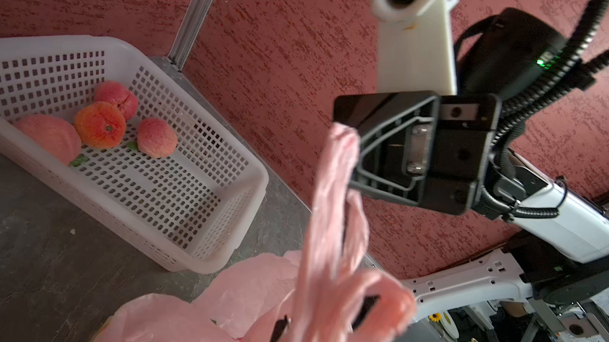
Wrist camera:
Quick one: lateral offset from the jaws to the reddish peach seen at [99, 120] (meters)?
left by 0.279
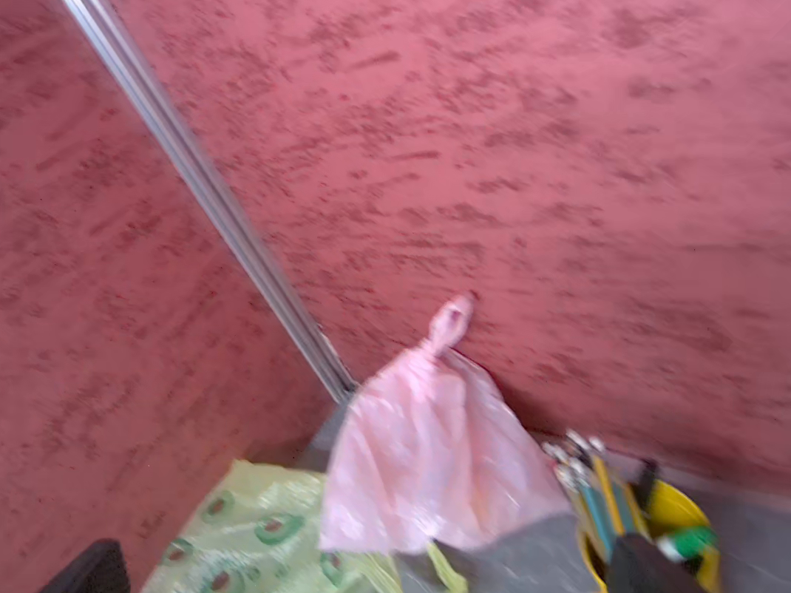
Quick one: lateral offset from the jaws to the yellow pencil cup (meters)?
right by 0.256
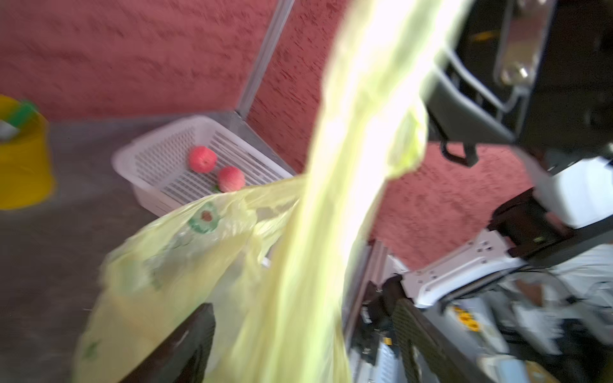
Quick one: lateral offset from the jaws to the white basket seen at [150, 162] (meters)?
left by 0.294
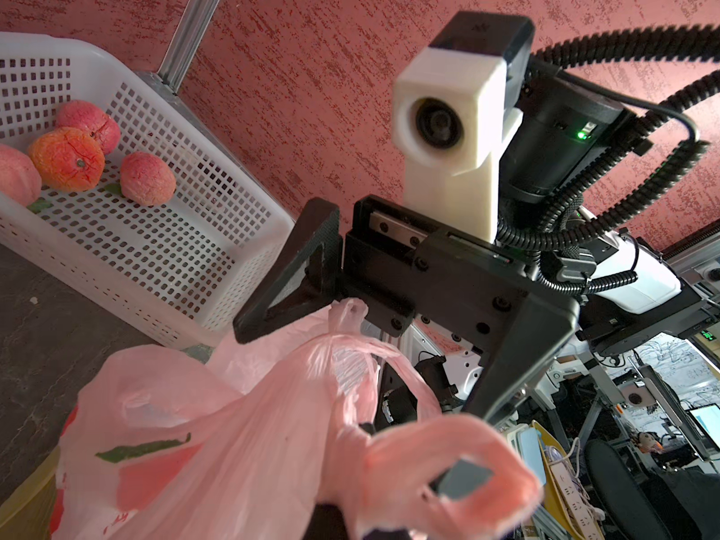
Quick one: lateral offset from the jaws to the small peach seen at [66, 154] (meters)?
left by 0.315
